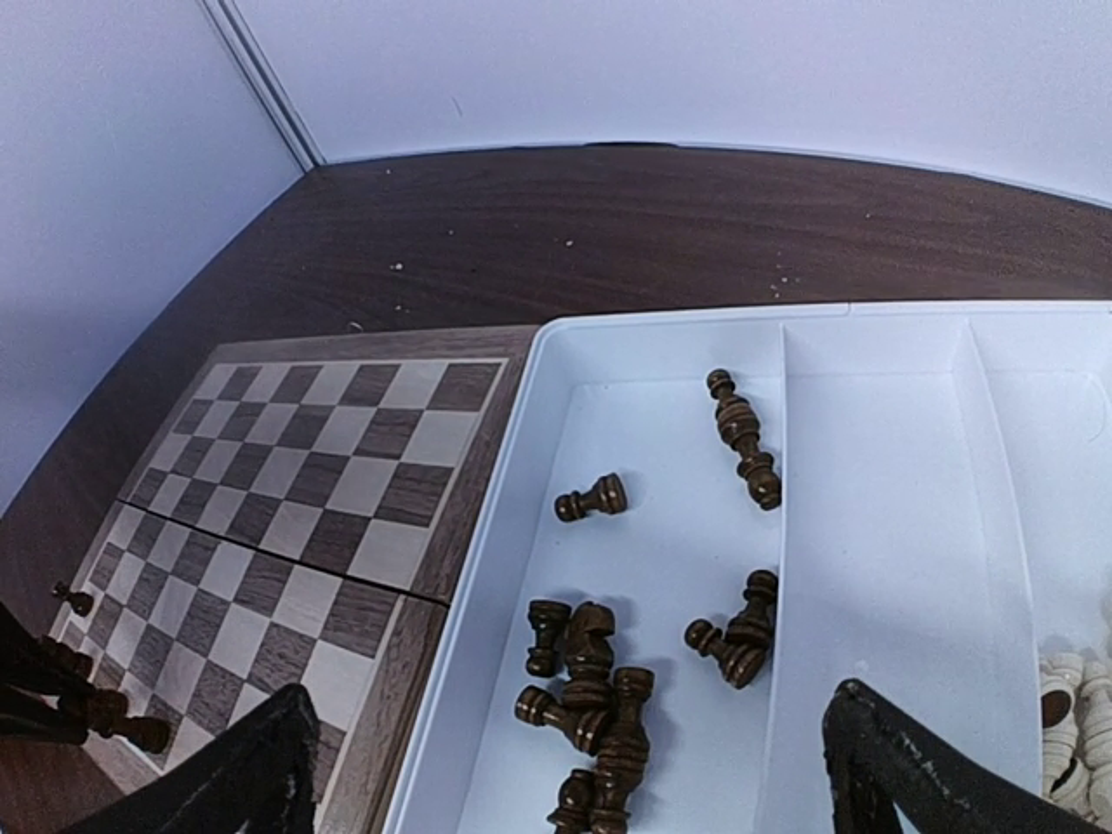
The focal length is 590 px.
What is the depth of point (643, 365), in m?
0.263
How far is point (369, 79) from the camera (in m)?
0.562
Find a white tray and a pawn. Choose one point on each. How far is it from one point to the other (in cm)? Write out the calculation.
White tray: at (935, 542), depth ≈ 18.1 cm
Pawn: at (603, 496), depth ≈ 22.6 cm
Offset across the image ≈ 12.0 cm
Depth offset = 22.6 - 18.1 = 4.5 cm
Straight-line distance = sqrt(offset across the image^2 + depth offset^2) = sqrt(12.0^2 + 4.5^2) = 12.8 cm
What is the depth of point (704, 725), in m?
0.170
